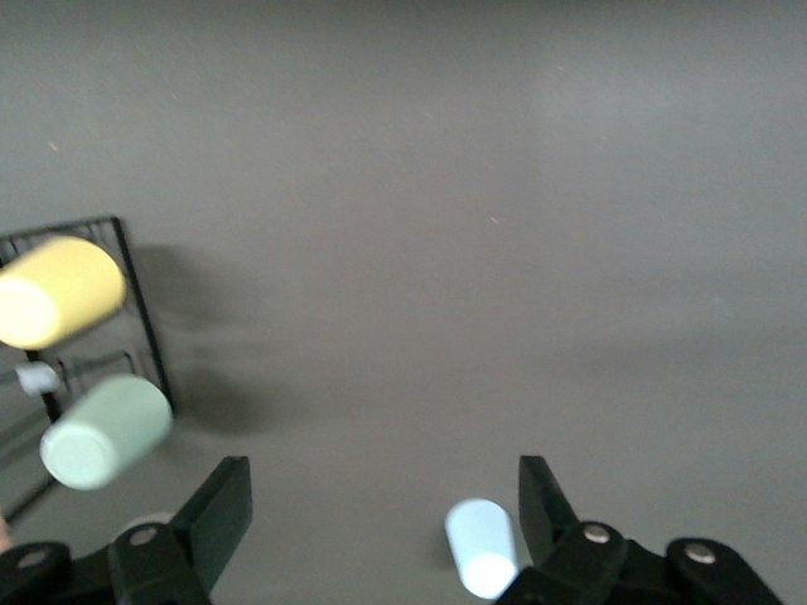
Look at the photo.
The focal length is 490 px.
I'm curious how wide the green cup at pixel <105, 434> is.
I'd put it at 7.3 cm.

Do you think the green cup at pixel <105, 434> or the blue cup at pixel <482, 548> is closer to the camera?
Going with the green cup.

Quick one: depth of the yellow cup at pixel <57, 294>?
36.9 cm, roughly.

